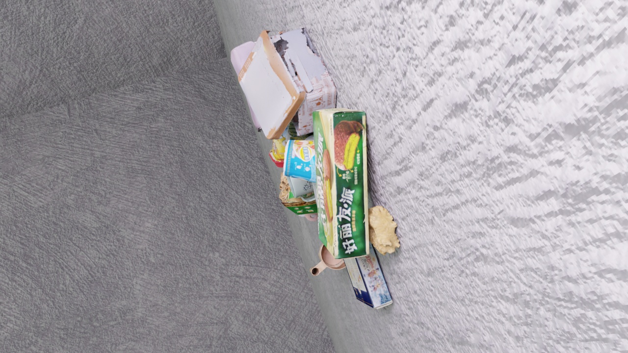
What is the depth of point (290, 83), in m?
0.795
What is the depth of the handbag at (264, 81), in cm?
105.7
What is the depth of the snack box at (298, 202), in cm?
121.6
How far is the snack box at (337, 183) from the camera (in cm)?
75.6
